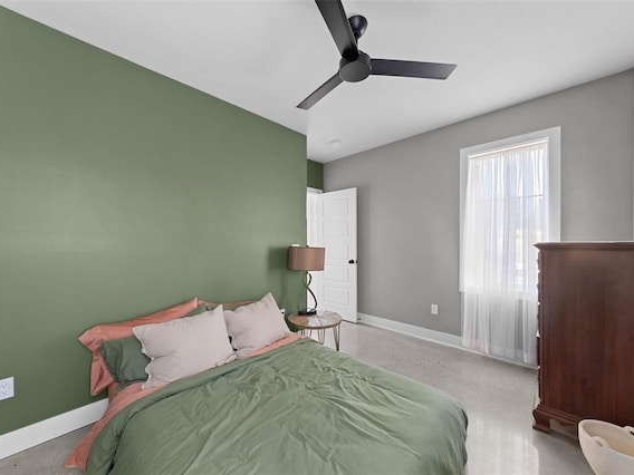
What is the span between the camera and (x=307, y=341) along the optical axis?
7.62 ft

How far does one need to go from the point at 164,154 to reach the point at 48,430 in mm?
2128

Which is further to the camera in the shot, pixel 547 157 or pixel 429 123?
pixel 429 123

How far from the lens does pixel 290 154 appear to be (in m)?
3.50

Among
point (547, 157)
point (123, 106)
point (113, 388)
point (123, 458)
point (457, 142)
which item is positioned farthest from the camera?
point (457, 142)

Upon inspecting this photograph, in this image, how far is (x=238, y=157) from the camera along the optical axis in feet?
9.64

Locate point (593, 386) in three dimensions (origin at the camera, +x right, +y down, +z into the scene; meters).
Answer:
(1.78, 0.96, 1.82)

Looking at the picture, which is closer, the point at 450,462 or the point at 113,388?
the point at 450,462

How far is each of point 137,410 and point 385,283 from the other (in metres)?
3.40

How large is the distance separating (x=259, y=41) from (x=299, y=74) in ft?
1.51

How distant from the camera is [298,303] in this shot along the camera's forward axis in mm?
3514

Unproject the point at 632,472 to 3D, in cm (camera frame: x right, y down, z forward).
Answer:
(152, 113, 136)

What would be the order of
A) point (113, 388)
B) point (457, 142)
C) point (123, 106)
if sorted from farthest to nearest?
point (457, 142) > point (123, 106) > point (113, 388)

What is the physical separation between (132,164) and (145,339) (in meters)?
1.36

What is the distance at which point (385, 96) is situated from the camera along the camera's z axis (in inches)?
109

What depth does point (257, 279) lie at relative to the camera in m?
3.09

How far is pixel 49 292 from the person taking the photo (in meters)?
1.84

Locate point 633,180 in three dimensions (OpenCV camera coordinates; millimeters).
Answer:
(2671, -486, 2383)

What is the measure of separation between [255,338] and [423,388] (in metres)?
1.25

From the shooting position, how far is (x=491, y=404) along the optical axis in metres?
2.27

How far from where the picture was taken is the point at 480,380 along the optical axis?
8.65 feet

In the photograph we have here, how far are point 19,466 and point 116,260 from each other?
129cm

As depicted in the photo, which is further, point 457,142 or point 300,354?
point 457,142
